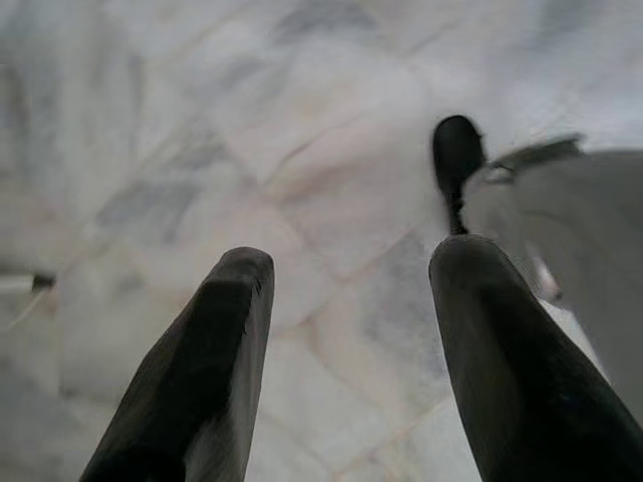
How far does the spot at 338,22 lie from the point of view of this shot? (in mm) 554
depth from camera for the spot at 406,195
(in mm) 590
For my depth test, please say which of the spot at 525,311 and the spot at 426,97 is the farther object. spot at 426,97
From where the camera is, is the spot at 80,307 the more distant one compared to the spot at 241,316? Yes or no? yes
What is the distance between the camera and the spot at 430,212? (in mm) 589
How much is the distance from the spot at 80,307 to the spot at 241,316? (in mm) 855
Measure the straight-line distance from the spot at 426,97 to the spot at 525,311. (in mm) 544
